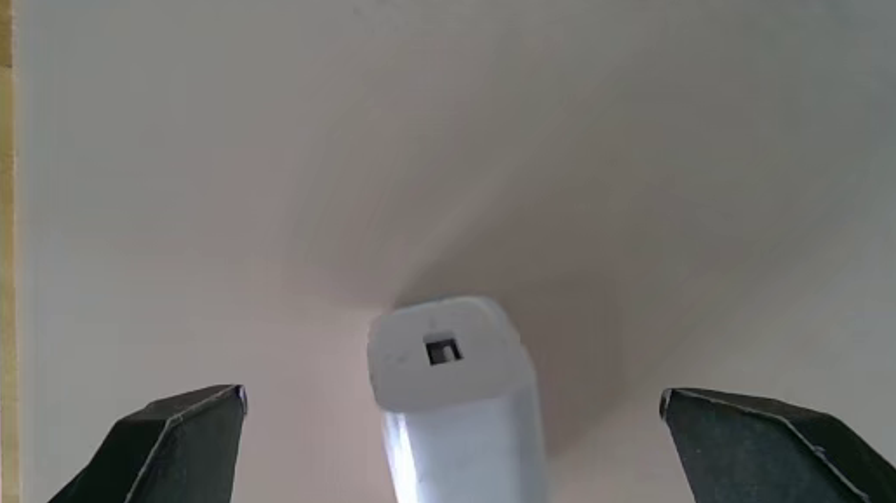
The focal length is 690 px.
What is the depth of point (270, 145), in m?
0.119
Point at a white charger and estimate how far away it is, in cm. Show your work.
Position in the image: (465, 474)
Edge pixels: (395, 492), (545, 459)
Span in the image = √((545 − 395)² + (492 − 459)²) = 154 px
Physical span ≈ 2.4 cm
Distance = focal length × physical span / span in the image = 690 × 2.4 / 154 = 10.8 cm
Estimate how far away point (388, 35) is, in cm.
11.5
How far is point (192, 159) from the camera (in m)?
0.119
